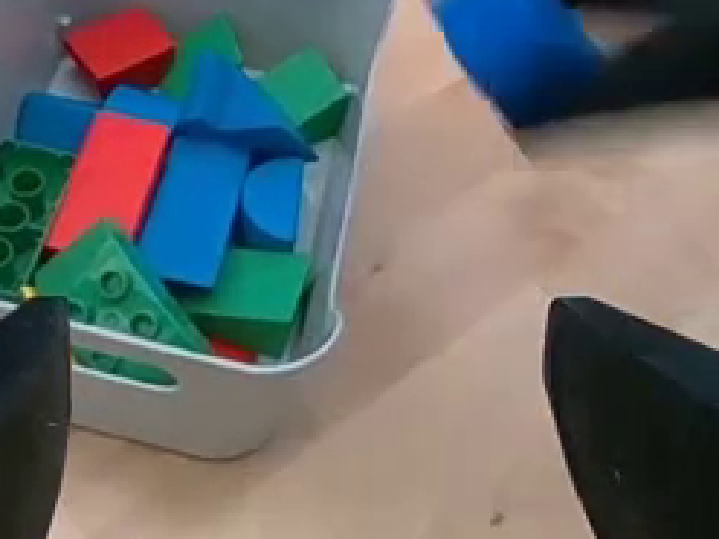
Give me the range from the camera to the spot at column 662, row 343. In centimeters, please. It's 9.6 centimeters away.
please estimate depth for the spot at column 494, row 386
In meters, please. It's about 0.357 meters away.
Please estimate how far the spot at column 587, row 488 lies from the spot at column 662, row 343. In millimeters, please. 18 millimeters or so.
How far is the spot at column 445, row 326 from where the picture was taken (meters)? I'd say 0.367 meters.
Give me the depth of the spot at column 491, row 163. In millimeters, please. Estimated at 417 millimeters.
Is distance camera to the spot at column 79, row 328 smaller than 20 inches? yes
